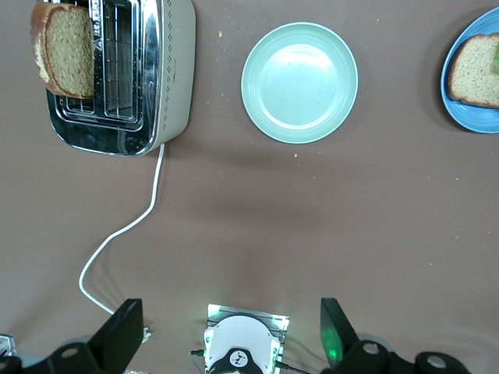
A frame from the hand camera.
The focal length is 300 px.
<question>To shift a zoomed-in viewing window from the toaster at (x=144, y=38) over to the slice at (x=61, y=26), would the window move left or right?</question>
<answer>left</answer>
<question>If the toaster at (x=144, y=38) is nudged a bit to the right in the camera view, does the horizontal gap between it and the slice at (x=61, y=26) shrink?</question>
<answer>no</answer>
